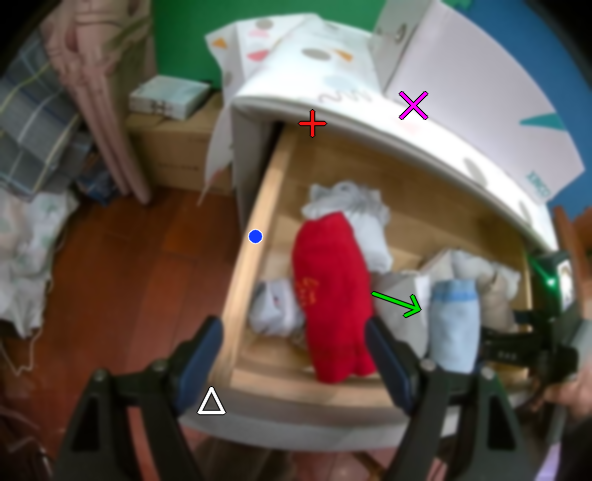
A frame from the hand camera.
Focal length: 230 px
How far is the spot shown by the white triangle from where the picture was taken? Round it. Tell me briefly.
Depth: 10 cm.
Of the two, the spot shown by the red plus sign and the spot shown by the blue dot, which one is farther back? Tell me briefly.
Looks like the spot shown by the blue dot.
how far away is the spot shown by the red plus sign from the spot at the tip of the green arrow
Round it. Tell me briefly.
Roughly 16 cm in a straight line.
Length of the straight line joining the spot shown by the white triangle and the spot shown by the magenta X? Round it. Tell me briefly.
Roughly 27 cm in a straight line.
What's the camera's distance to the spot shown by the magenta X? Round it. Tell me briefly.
It's 15 cm away.
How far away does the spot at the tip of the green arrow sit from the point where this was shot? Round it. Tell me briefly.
That's 16 cm.
